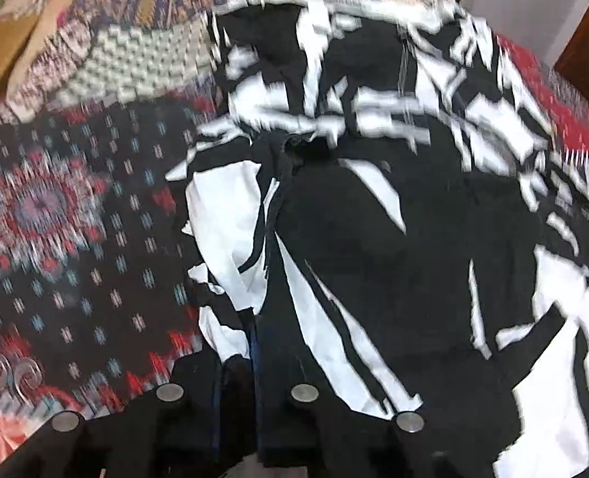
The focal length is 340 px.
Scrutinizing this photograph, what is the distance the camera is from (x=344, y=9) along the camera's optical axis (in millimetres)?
281

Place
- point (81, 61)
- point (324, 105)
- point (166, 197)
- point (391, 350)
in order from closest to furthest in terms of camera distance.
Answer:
point (391, 350) < point (166, 197) < point (324, 105) < point (81, 61)

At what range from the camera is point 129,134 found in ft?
0.728

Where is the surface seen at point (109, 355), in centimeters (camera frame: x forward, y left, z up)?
(14.4, 9.0, -5.9)

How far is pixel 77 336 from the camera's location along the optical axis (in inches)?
5.83

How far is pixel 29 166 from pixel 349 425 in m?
0.257

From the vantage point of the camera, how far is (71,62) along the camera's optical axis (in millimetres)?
303

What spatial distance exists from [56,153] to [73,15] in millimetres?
318

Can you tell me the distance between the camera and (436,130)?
211 mm

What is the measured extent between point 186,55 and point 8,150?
0.208 meters

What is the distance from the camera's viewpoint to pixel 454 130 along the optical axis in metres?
0.221

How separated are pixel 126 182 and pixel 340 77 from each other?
0.175 m

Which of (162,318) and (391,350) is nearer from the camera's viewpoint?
(391,350)

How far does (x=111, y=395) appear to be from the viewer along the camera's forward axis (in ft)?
0.429

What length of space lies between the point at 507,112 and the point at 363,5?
18.7 centimetres

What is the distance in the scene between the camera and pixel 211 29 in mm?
271

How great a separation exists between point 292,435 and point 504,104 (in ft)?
1.117

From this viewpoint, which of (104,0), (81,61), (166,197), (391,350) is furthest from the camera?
(104,0)

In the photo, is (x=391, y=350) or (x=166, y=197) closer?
(x=391, y=350)

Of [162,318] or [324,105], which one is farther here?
[324,105]

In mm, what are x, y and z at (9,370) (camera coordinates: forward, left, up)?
(129, 155, -75)

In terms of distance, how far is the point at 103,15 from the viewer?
0.337 meters

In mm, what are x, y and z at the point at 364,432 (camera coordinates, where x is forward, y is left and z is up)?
(65, -17, -42)
